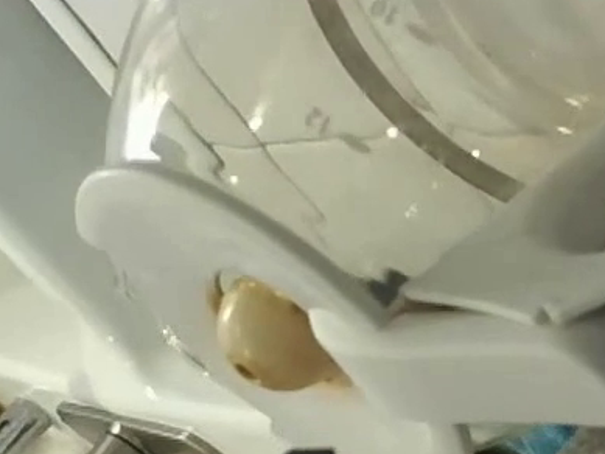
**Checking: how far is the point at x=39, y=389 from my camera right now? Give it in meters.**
It's roughly 1.036 meters from the lens.

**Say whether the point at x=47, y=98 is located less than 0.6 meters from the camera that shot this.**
No.

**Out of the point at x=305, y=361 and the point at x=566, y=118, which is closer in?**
The point at x=305, y=361, it seems.

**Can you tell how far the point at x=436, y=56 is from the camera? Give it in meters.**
Looks like 0.360 meters.

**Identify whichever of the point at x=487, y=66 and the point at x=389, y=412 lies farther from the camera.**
My answer is the point at x=487, y=66.

